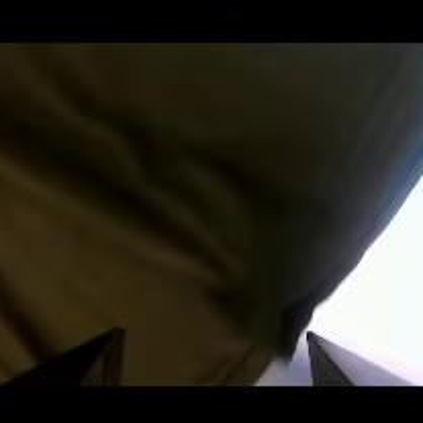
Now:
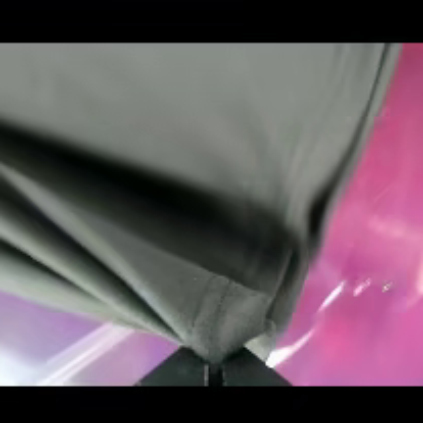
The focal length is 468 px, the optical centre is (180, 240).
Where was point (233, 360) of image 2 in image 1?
on the gripper
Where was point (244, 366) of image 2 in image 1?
on the gripper
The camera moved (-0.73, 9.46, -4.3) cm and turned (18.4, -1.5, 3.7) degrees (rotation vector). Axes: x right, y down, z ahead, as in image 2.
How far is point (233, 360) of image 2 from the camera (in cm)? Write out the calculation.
Match in image 1: it moves with the camera, so can't triangulate
Estimated depth ≈ 13.1 cm
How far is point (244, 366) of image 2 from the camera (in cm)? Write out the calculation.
Match in image 1: it moves with the camera, so can't triangulate
Estimated depth ≈ 12.6 cm
